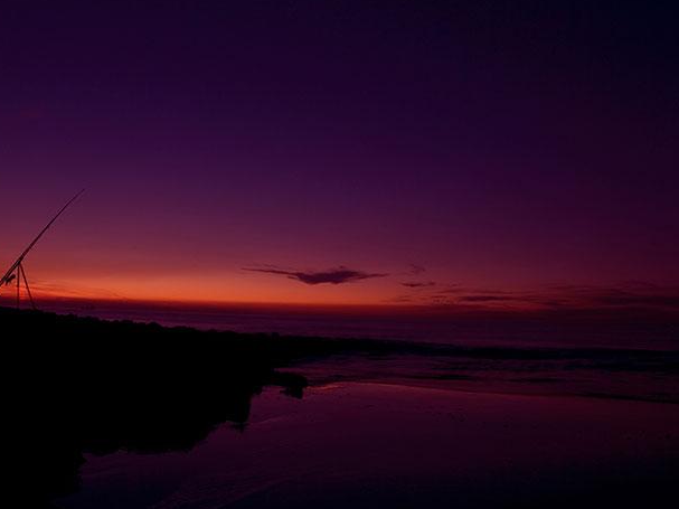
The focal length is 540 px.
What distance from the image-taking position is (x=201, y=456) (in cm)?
738

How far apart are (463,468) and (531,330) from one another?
58786 millimetres

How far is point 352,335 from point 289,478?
156ft

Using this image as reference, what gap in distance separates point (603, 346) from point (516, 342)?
6.56 metres

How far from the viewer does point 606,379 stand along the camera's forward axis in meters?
18.9

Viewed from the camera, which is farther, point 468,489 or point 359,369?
point 359,369

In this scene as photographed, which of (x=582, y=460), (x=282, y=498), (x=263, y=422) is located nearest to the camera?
(x=282, y=498)

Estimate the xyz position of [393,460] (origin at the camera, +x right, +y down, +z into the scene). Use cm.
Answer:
(77, 294, 759)

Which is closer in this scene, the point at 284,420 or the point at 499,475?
the point at 499,475

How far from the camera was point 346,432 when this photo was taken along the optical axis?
937cm

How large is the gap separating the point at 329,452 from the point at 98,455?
3095 mm

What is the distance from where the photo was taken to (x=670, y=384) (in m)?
17.4

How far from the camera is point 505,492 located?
622 centimetres

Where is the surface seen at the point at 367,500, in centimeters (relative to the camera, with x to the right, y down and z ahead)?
(31, 272, 590)

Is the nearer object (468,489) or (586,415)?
(468,489)

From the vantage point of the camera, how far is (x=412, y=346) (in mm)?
36843

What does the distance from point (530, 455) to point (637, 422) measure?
4276 millimetres

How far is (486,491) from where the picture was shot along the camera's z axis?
6251 mm

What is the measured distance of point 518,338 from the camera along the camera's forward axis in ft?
155

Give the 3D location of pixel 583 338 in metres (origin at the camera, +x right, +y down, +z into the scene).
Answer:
(21.61, 7.48, 46.34)

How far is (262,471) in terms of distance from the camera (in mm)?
6926

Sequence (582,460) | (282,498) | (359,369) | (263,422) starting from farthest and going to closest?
(359,369) > (263,422) > (582,460) > (282,498)

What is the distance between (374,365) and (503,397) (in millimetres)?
10472
